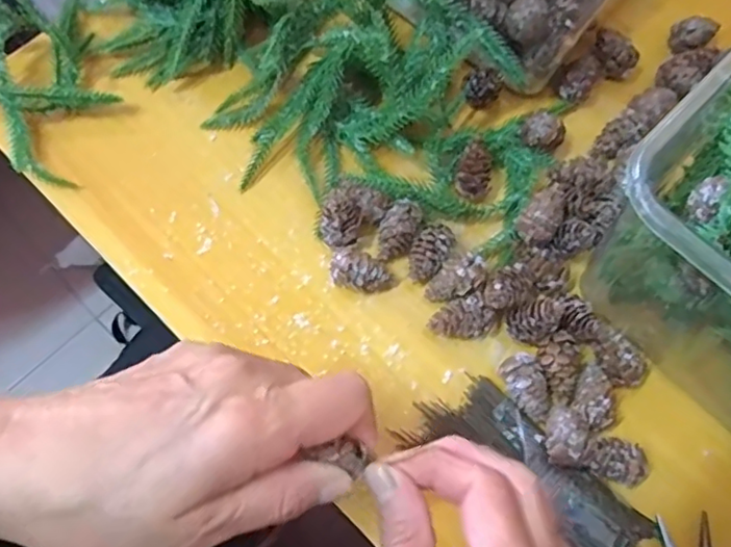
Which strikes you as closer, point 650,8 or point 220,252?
point 220,252

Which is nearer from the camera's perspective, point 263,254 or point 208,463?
point 208,463

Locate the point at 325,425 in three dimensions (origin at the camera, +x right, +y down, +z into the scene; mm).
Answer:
(-14, 54, 223)

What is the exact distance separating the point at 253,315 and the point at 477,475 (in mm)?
179

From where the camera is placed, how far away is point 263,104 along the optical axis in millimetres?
398

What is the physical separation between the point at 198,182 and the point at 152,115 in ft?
0.199

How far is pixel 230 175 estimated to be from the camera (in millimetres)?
394

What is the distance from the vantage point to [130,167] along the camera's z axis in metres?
0.398

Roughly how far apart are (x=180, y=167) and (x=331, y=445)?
0.760 ft

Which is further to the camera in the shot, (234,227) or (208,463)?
(234,227)

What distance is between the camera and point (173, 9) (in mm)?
403

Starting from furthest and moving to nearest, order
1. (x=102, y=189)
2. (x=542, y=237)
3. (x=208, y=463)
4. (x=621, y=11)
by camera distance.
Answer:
(x=621, y=11) > (x=102, y=189) > (x=542, y=237) > (x=208, y=463)

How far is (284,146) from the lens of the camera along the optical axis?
1.313 ft

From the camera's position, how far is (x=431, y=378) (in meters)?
0.358

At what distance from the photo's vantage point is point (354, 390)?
233 millimetres

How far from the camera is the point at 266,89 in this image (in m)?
0.391

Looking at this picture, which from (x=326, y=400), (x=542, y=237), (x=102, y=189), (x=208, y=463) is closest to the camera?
(x=208, y=463)

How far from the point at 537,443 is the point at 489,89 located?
21.3 centimetres

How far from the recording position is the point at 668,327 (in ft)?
1.162

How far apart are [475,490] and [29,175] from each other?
0.326 meters

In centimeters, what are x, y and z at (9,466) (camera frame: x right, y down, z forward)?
(-11.1, 6.0, 19.7)

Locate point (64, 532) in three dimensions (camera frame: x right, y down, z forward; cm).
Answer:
(-9.4, 8.1, 19.7)
